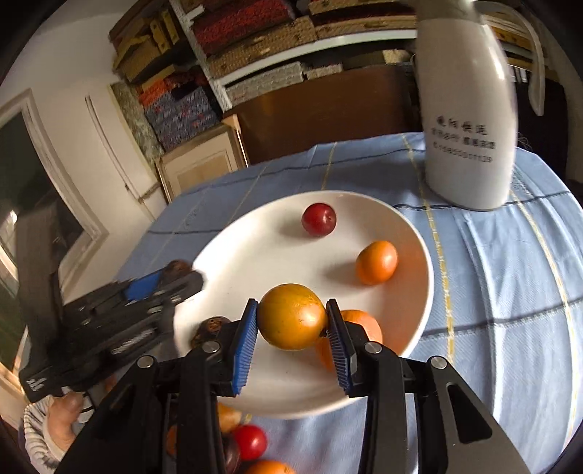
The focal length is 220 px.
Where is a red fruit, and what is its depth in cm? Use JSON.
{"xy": [319, 219], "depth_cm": 24.4}
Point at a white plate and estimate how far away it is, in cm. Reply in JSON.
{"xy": [266, 249], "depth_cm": 28.2}
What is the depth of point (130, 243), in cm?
109.7
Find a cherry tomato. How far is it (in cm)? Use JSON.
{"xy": [250, 436], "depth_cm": 11.5}
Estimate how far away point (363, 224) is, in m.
0.244
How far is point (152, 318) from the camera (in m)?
0.104
